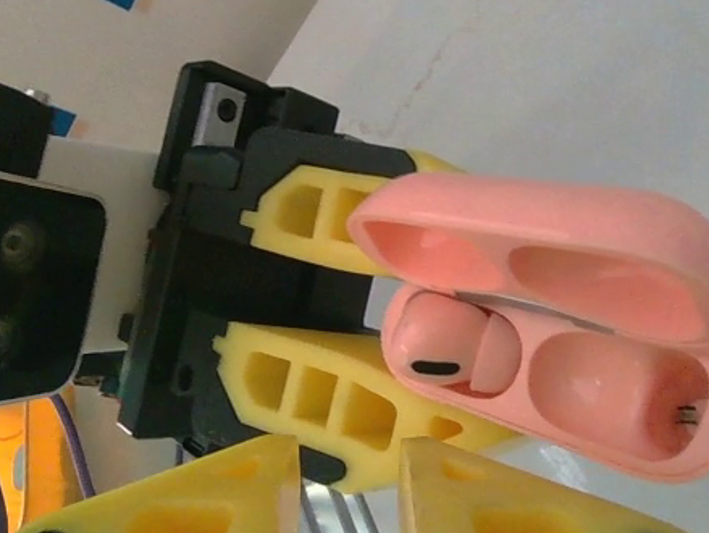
Estimate how far from the lens the surface at [209, 499] is.
Answer:
0.071 metres
Report the depth value at the surface at [209, 268].
Answer:
0.149 metres
Range to the surface at [297, 414]?
Answer:
0.128 metres
Give the 3D distance separating the surface at [184, 433] and the surface at [567, 512].
Answer:
0.106 metres
How much deeper does the surface at [210, 180] sit in the image than the surface at [567, 512]?
Answer:
0.071 metres
Checking: how far is the surface at [236, 15] from my camera right now?
Answer:
0.631 metres
What's the camera's distance to the surface at [184, 433]?
Answer:
0.153 metres
dist the surface at [209, 268] to the surface at [297, 414]?
Answer:
0.043 metres
